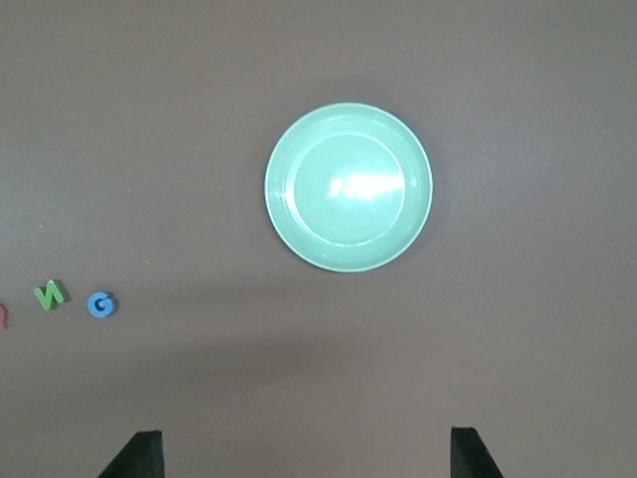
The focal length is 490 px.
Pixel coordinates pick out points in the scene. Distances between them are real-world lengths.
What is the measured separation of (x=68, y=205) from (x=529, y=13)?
24.12 inches

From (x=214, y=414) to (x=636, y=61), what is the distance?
0.680 m

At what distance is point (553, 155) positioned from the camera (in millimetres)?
584

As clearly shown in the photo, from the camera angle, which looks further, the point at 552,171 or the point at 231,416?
the point at 231,416

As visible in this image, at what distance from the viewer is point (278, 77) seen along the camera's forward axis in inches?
23.74

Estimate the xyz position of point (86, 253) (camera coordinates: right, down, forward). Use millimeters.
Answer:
(-294, 19, 626)

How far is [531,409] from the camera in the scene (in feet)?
1.951

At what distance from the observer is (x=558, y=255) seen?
0.587m

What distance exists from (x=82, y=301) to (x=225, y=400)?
0.223m

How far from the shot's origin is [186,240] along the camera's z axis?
0.618 meters

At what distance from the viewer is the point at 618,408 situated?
58.7 centimetres

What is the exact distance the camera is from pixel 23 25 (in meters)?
0.621

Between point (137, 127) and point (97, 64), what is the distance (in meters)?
0.091

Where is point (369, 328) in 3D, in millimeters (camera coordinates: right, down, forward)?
(64, 113, 606)

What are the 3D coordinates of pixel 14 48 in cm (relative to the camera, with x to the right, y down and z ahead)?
(-37.5, -23.5, 62.3)

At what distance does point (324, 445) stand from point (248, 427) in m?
0.100

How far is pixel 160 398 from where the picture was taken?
2.057ft

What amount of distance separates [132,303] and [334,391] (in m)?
0.279

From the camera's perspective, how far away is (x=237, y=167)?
0.611 meters
